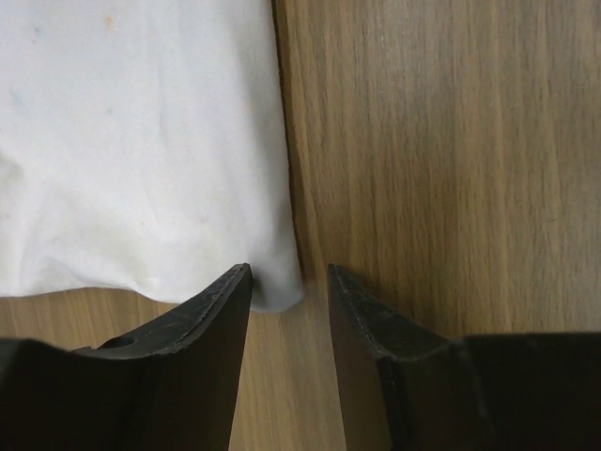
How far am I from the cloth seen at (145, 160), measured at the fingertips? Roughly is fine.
~3 inches

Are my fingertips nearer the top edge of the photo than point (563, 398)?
yes

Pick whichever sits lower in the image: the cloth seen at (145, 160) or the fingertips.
the fingertips

